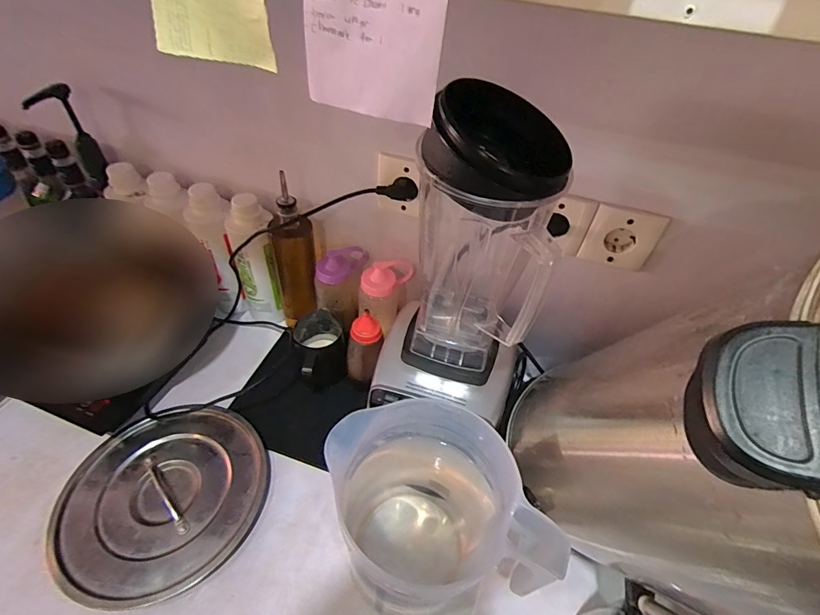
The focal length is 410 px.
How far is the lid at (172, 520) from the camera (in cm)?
59.0
